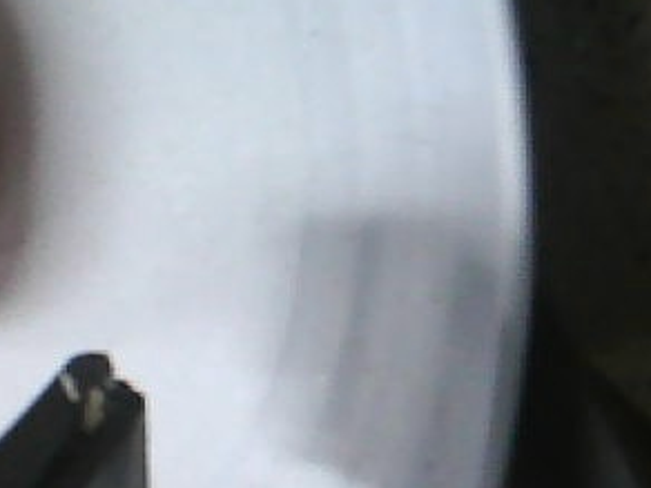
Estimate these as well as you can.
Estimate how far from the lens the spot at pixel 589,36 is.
Looks like 12.6cm.
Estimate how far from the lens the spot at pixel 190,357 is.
Looks like 15.4cm.
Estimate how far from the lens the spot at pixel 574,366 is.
Looks like 10.6cm.
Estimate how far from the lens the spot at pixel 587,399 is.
Looks like 9.9cm.
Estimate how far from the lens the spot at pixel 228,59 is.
Looks like 14.1cm.
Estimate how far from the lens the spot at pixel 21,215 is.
Looks like 16.6cm.
